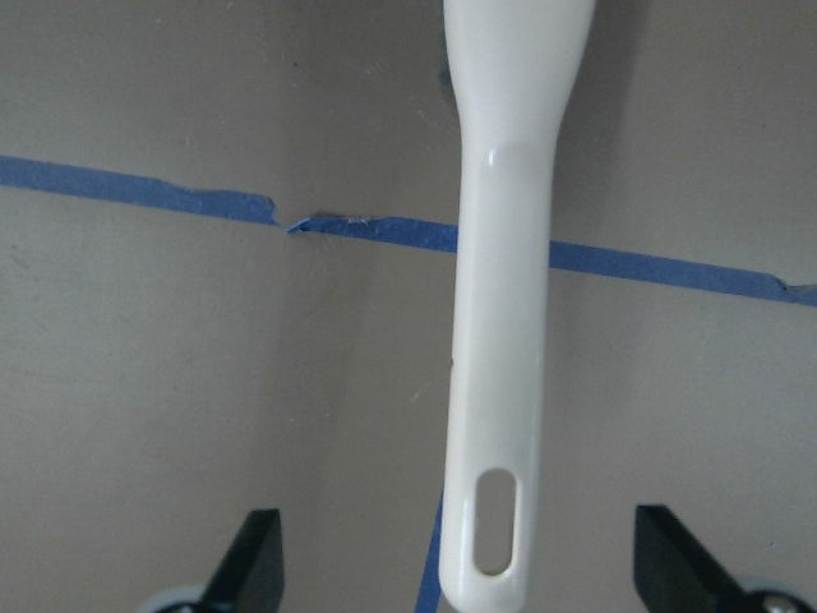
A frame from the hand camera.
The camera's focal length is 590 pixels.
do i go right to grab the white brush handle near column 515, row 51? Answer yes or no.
Yes.

